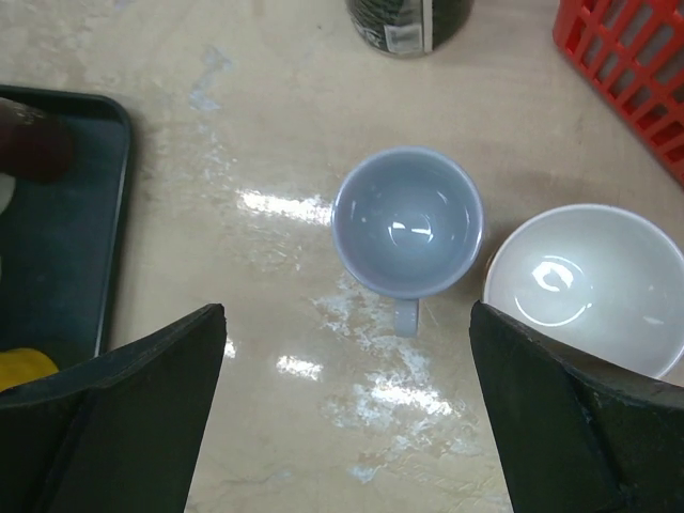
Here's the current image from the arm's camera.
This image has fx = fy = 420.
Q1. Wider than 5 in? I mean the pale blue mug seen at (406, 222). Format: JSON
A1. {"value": false}

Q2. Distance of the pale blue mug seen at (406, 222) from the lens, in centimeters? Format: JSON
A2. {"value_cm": 31.2}

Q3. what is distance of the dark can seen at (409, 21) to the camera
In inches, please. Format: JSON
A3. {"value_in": 11.1}

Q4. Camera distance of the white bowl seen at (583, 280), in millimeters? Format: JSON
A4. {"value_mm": 299}

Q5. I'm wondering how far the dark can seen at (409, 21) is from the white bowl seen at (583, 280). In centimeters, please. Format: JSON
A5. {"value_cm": 21.7}

